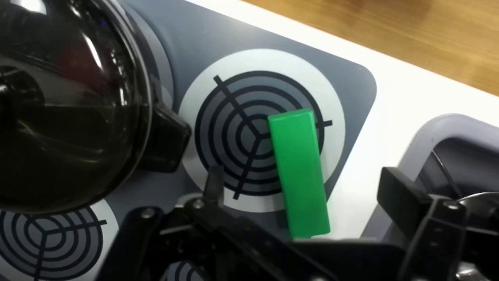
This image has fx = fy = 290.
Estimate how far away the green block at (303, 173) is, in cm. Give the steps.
True span ≈ 2.9 cm
Endpoints: (279, 178), (321, 170)
Span in the image = √((321 - 279)² + (178 - 170)²) = 43 px
Depth = focal length · true span / span in the image = 290 · 2.9 / 43 = 19.6 cm
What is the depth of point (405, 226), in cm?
13.3
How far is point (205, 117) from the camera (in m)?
0.201
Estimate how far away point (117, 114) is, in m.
0.133
